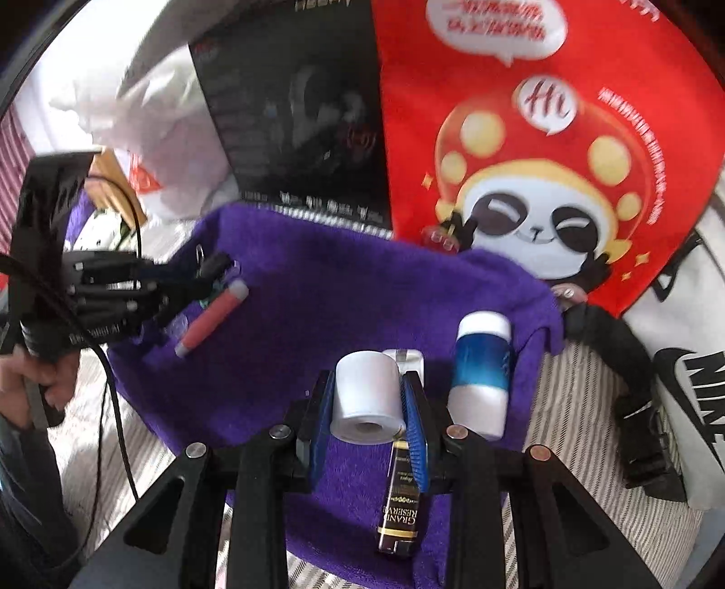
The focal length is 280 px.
Hey, how wide's the white roll near (366, 407) in centimetres? Return JSON.

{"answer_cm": 2.5}

Report the depth value at the white roll near (366, 407). Measure in centimetres. Return JSON.

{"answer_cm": 9.5}

